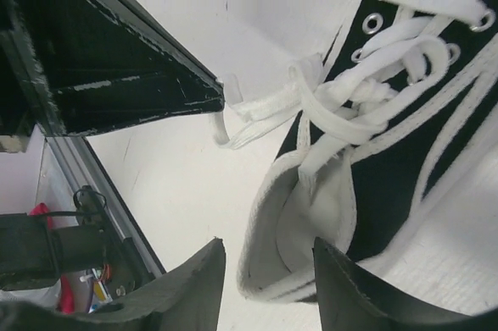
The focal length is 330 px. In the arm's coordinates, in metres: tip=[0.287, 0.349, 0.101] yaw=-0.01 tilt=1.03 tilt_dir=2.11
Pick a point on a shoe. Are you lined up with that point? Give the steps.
Shoe: at (428, 82)
Spot straight below the gripper: (359, 227)
Error right in the image ≈ 0.056 m
Error up in the image ≈ 0.070 m
Image right, in the arm's axes = (cos(yaw), sin(yaw)) = (cos(-0.01), sin(-0.01)) = (1.000, -0.010)
Image up, in the arm's axes = (-sin(yaw), cos(yaw)) = (0.010, 1.000)
Move = error right · image right + error up · image up = 0.056 · (1.000, -0.010) + 0.070 · (0.010, 1.000) = (0.057, 0.069) m
Target = tip + move = (0.287, 0.349) + (0.057, 0.069) = (0.344, 0.418) m
Length of the move = √(0.057² + 0.069²) = 0.089 m
Lined up (within 0.02 m)? 0.089 ≥ 0.02, so no
